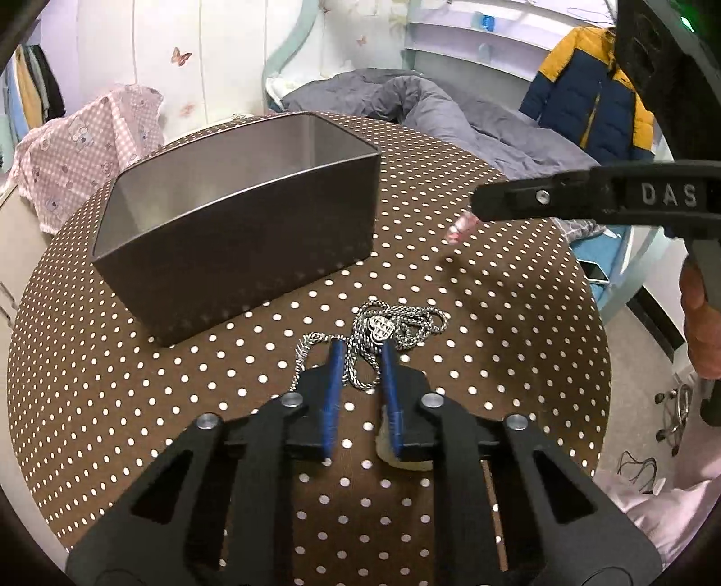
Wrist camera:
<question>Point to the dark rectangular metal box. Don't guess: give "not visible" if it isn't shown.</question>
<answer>(235, 235)</answer>
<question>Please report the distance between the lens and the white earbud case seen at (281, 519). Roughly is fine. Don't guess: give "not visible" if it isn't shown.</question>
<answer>not visible</answer>
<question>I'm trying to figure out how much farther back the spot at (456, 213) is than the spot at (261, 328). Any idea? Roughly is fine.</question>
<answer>77 mm</answer>
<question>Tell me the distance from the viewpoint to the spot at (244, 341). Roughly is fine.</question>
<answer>130 mm</answer>
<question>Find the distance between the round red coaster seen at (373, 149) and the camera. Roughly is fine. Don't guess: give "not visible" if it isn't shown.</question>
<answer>not visible</answer>
